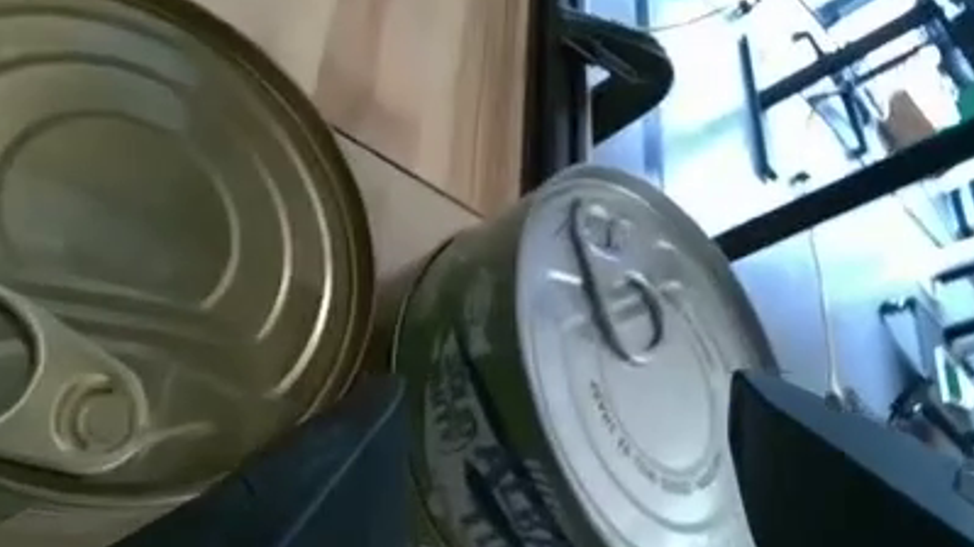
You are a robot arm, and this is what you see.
<question>remaining gripper advance to the green-labelled tuna tin @ (577,335)? I need it in millimetres. No need to be exact.</question>
<answer>~20mm.</answer>
